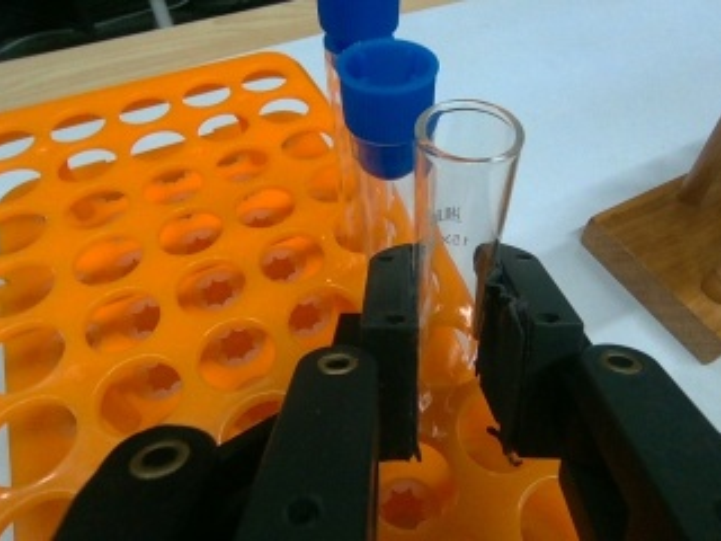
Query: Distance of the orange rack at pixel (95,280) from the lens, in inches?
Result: around 5.6 inches
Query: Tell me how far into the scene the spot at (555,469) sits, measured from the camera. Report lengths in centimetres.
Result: around 9.4 centimetres
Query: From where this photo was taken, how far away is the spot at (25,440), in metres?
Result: around 0.116 metres
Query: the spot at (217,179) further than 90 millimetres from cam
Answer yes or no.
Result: yes
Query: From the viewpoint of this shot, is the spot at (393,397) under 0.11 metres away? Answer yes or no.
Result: yes
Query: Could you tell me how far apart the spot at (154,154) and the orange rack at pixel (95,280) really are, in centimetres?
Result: around 5.0 centimetres
